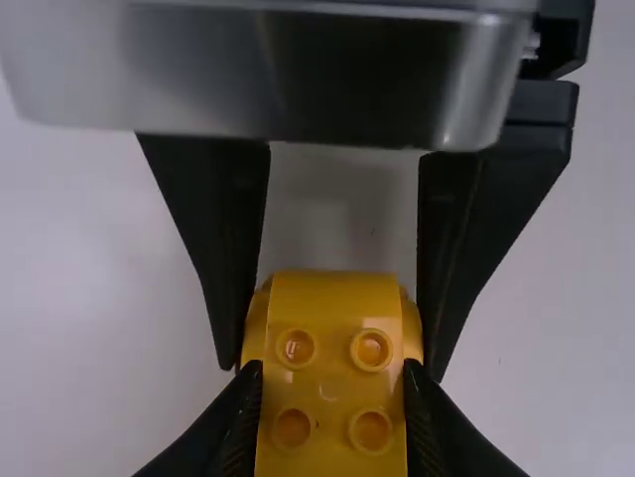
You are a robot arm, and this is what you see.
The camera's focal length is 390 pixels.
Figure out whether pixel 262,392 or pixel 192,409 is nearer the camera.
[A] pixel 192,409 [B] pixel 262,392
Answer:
[B] pixel 262,392
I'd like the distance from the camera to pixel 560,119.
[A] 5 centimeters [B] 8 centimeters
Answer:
[B] 8 centimeters
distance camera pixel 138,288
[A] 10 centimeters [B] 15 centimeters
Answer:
[B] 15 centimeters
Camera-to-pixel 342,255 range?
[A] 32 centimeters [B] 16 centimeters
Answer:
[B] 16 centimeters
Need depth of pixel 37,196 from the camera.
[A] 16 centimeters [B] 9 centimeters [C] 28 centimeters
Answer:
[A] 16 centimeters
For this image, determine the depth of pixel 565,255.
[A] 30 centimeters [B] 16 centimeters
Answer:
[B] 16 centimeters
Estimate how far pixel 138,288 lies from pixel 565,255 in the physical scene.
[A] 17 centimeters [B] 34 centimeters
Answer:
[A] 17 centimeters
